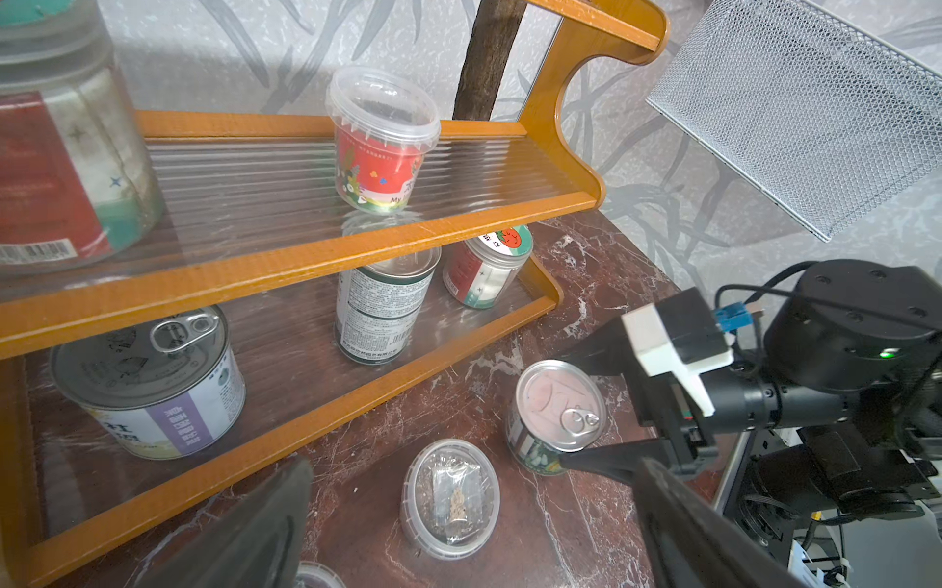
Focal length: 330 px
**Question:** What distance is the jar at (80, 192) from the robot's fingertips? A rough figure will do. Spell it out.
**Answer:** one hundred eighty-one millimetres

